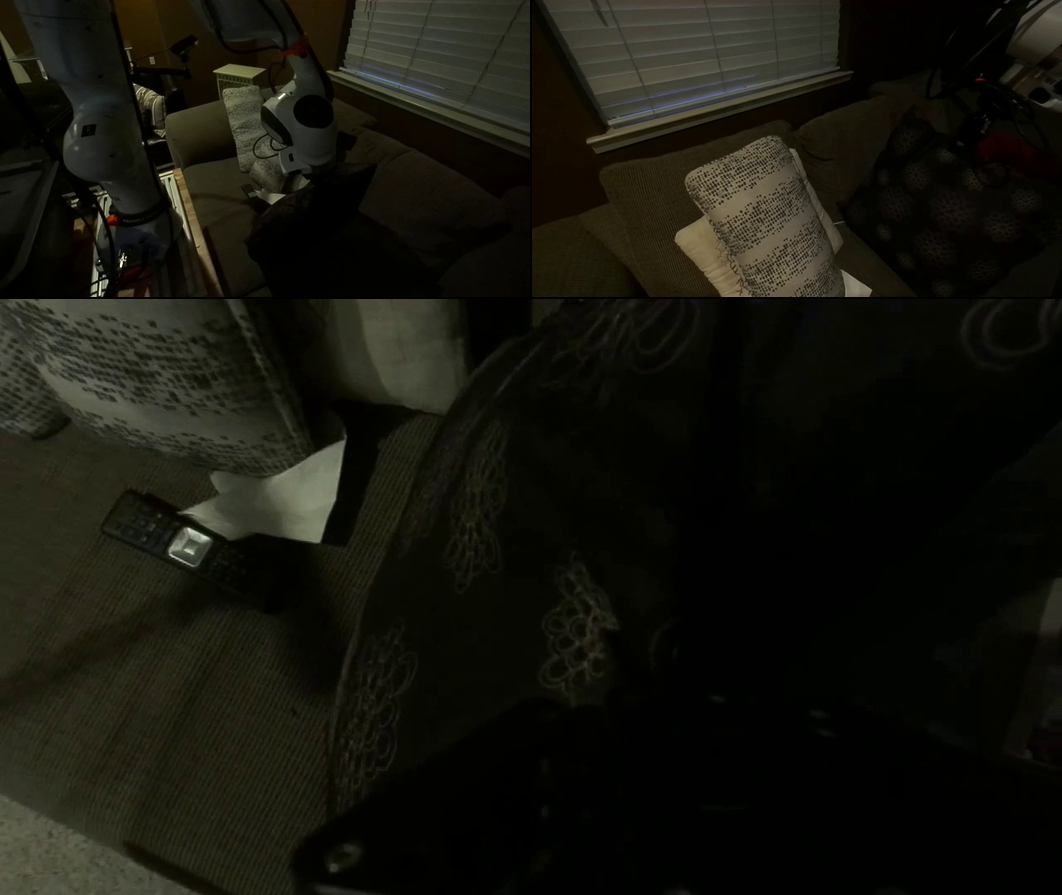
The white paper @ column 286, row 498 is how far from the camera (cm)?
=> 58.0
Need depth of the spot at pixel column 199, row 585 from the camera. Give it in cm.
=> 58.8
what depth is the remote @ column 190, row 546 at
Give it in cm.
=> 57.8
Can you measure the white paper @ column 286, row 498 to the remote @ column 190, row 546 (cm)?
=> 10.2
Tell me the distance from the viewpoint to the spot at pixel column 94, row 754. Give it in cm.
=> 56.6
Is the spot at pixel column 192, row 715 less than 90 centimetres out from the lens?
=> Yep.
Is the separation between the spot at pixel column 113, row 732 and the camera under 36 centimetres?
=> Nope.
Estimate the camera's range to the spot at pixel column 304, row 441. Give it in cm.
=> 54.6
